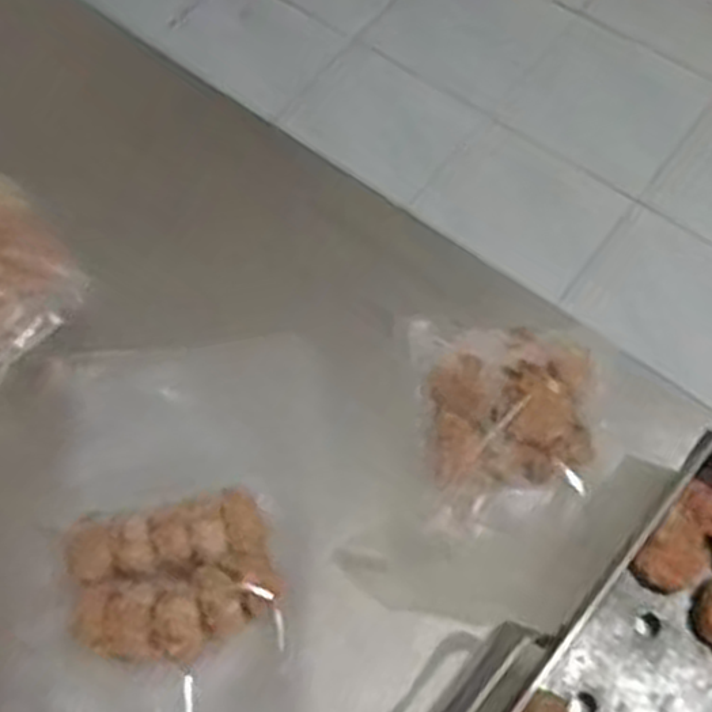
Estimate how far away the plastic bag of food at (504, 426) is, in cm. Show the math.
Opposite edges: (478, 329), (478, 532)
True span ≈ 13.8 cm
Span in pixels = 532 − 329 = 203 px
Focal length ≈ 1070 px
Distance = focal length × true span / span in pixels = 1070 × 13.8 / 203 = 72.7 cm
